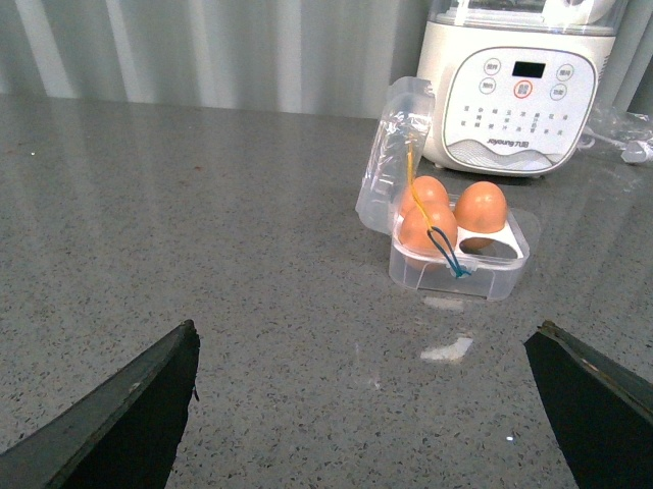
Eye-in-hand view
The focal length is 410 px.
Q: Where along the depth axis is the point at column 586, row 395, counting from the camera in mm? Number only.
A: 81
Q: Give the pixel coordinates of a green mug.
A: No green mug in this image
